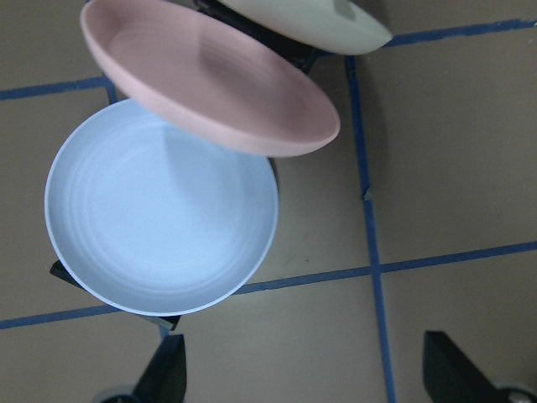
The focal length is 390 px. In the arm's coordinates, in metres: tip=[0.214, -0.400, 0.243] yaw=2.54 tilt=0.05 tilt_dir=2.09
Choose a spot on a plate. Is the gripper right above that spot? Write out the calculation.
Plate: pixel (161, 216)
Spot straight below the gripper: (275, 234)
Error right in the image ≈ -0.112 m
Error up in the image ≈ 0.015 m
Image right, in the arm's axes = (cos(yaw), sin(yaw)) = (cos(2.54), sin(2.54)) = (-0.824, 0.566)
Image up, in the arm's axes = (-sin(yaw), cos(yaw)) = (-0.566, -0.824)
Move = error right · image right + error up · image up = -0.112 · (-0.824, 0.566) + 0.015 · (-0.566, -0.824) = (0.084, -0.076) m
Target = tip + move = (0.214, -0.400) + (0.084, -0.076) = (0.298, -0.476) m
Length of the move = √(0.084² + (-0.076)²) = 0.113 m
Lined up (within 0.02 m)? 0.113 ≥ 0.02, so no
